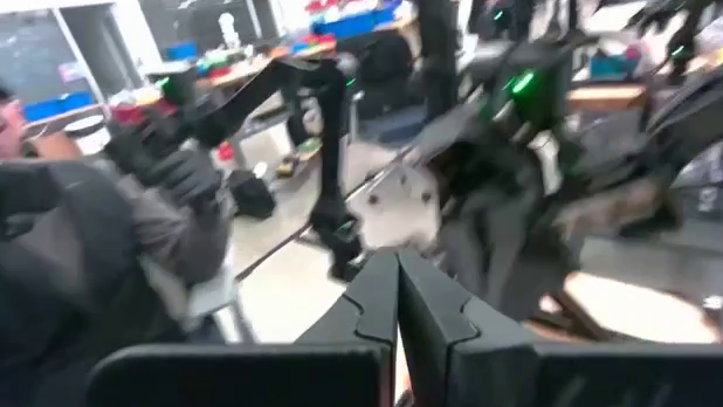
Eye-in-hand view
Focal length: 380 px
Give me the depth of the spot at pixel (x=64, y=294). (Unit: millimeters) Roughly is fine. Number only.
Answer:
669
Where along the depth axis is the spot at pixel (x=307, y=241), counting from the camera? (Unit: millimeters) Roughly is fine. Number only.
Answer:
2588
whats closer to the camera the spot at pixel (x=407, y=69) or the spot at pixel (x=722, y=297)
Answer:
spot at pixel (x=722, y=297)
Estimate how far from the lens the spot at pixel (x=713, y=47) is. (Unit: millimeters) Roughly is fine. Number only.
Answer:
1479
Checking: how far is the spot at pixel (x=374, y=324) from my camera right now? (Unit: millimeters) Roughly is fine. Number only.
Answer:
64
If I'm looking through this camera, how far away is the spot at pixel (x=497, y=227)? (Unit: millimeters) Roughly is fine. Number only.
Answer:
233
